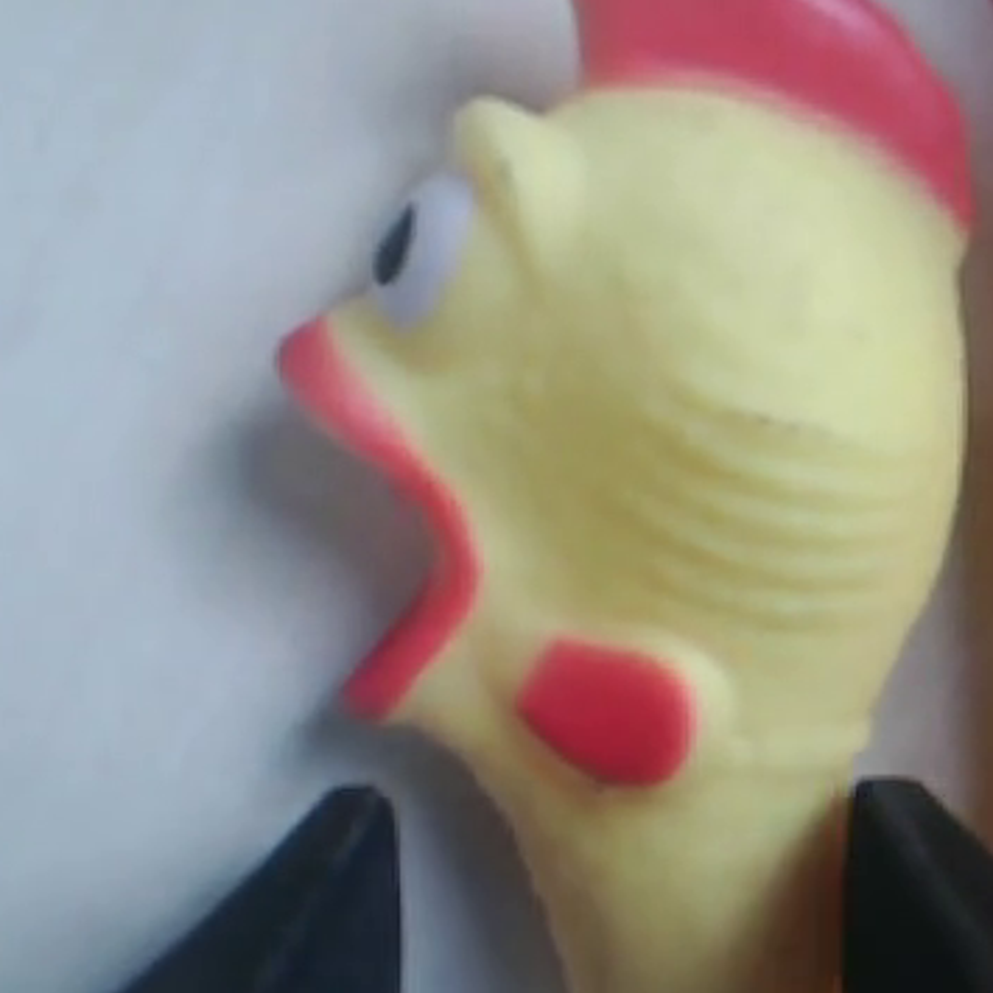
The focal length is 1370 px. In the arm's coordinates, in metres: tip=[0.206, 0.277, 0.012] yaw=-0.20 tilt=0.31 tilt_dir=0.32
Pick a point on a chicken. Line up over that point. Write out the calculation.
Chicken: pixel (650, 348)
Spot straight below the gripper: (618, 879)
Error right in the image ≈ -0.002 m
Error up in the image ≈ 0.046 m
Image right, in the arm's axes = (cos(yaw), sin(yaw)) = (cos(-0.20), sin(-0.20)) = (0.980, -0.199)
Image up, in the arm's axes = (-sin(yaw), cos(yaw)) = (0.199, 0.980)
Move = error right × image right + error up × image up = -0.002 × (0.980, -0.199) + 0.046 × (0.199, 0.980) = (0.007, 0.045) m
Goal = tip + move = (0.206, 0.277) + (0.007, 0.045) = (0.213, 0.322) m
Distance to move = √(0.007² + 0.045²) = 0.046 m
Lined up before the move (within 0.02 m)? 0.046 ≥ 0.02, so no
